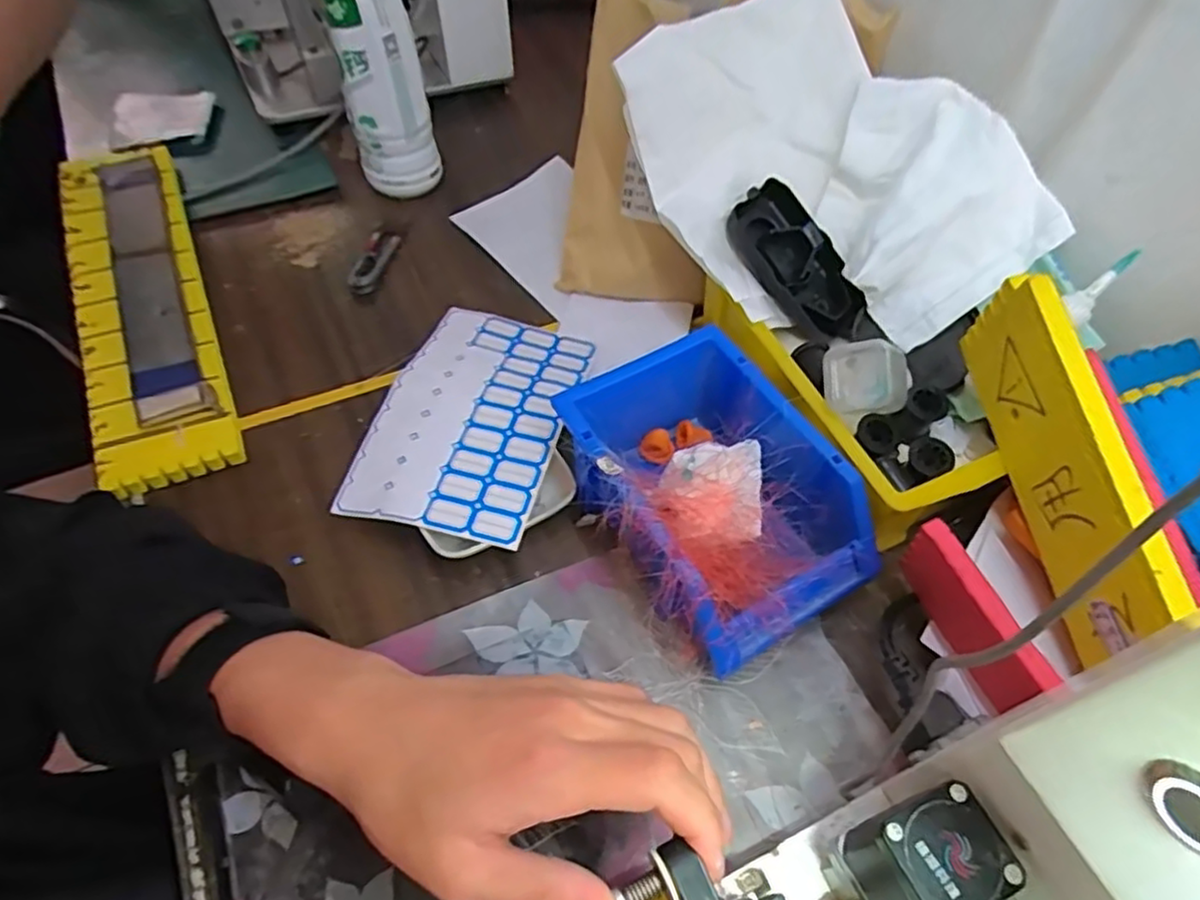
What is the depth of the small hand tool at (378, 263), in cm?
55.2
